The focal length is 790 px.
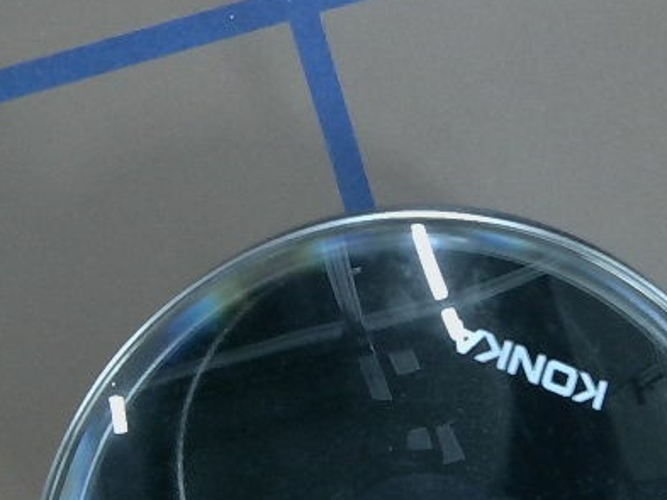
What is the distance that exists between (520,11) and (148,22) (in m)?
0.12

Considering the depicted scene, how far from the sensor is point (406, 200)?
26.3 cm

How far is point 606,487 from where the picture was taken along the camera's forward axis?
8.46 inches

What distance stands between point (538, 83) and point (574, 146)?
24mm

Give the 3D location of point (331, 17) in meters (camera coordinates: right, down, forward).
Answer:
(0.000, -0.075, 0.261)

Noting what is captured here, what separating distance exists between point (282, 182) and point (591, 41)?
0.11m

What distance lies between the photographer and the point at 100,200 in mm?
265

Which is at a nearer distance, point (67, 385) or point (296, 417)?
point (296, 417)

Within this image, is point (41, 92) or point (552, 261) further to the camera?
point (41, 92)

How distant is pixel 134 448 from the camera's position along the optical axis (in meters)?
0.22

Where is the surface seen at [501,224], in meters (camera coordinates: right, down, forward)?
(0.044, -0.007, 0.204)

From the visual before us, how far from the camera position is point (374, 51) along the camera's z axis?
10.29 inches

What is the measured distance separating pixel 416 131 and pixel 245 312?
8.9 cm

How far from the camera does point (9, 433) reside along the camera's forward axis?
268mm

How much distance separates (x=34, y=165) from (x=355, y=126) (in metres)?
0.10

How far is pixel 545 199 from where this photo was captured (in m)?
0.26

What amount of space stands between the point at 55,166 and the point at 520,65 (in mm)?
155

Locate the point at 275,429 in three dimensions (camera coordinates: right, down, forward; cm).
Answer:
(-1.6, 5.2, 22.5)

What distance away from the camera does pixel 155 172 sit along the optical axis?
26.4 centimetres

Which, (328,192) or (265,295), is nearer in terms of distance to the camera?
(265,295)

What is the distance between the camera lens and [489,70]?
0.855ft
